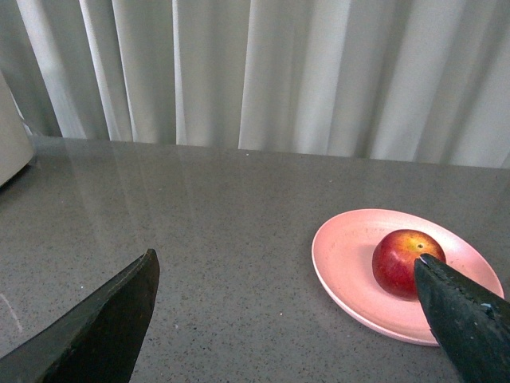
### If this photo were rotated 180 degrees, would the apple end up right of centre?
no

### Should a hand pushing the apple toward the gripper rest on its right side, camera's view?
yes

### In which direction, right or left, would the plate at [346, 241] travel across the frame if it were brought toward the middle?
left

